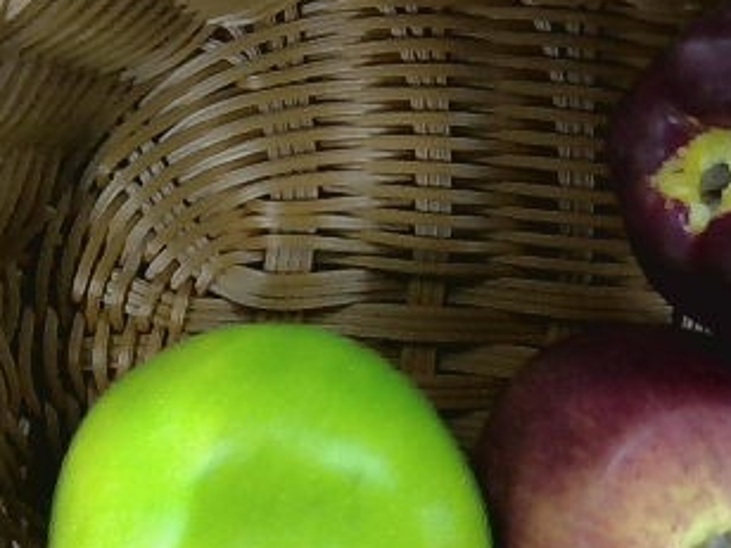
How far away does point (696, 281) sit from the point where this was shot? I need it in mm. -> Roughly 211 mm.
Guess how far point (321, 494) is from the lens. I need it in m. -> I'd say 0.187 m.
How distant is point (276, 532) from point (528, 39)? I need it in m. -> Estimated: 0.126 m.
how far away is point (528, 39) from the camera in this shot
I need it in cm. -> It's 24.9 cm away.
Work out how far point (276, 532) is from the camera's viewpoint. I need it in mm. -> The depth is 186 mm.
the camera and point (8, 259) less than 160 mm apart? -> No.
